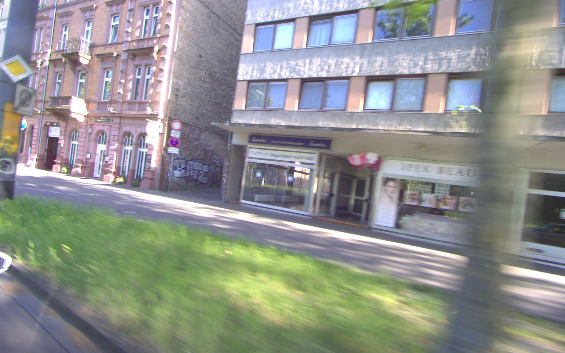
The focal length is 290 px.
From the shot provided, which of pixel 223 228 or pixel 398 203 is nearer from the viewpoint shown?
pixel 223 228

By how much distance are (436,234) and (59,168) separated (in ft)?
81.2

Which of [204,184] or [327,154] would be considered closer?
[327,154]

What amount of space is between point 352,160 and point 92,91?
19.0 meters

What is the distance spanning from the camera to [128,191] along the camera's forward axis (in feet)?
51.1

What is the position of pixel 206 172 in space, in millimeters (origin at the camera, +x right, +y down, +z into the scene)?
(-5475, -815, 20463)

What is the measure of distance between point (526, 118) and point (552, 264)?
1093 centimetres

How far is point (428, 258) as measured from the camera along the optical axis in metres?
8.07

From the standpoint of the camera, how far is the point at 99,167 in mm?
20592

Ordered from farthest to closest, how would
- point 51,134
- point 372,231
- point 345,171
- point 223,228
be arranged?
1. point 51,134
2. point 345,171
3. point 372,231
4. point 223,228

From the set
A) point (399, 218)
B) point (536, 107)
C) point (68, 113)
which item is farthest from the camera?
point (68, 113)

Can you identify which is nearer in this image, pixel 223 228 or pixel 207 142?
pixel 223 228

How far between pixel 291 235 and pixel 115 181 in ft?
49.0

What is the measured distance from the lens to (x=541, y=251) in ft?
30.4

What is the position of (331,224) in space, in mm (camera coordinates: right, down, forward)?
(1991, 1619, 12084)

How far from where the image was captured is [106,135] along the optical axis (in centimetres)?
2345

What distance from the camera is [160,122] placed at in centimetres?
1722

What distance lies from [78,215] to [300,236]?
5.73m

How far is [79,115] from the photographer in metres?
20.0

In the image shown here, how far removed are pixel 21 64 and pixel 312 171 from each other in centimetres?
986

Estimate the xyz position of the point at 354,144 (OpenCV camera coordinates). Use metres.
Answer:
(2.96, -1.60, 12.10)

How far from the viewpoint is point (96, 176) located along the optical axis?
20.3 meters

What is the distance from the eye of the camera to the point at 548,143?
8387 millimetres
